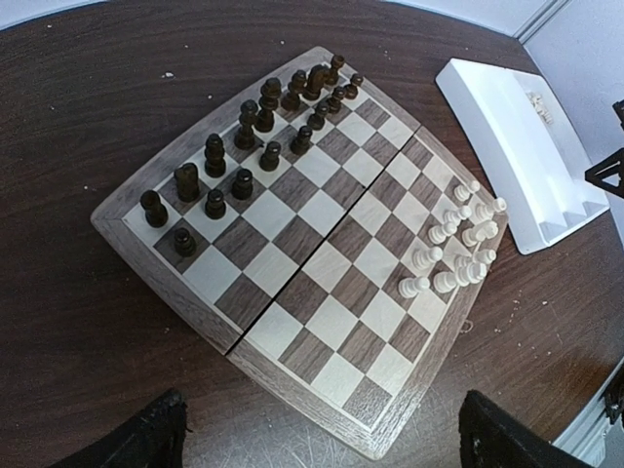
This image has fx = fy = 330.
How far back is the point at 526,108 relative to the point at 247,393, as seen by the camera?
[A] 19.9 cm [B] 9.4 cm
[A] 19.9 cm
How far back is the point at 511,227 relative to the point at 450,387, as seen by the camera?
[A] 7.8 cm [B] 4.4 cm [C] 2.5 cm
[A] 7.8 cm
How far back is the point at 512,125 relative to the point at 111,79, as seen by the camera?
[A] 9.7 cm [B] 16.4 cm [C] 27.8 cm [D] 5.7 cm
[B] 16.4 cm
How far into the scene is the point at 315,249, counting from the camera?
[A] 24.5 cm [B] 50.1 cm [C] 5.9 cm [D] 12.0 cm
[A] 24.5 cm
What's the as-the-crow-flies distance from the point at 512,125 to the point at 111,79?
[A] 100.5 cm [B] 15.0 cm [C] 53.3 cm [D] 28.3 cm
[C] 53.3 cm
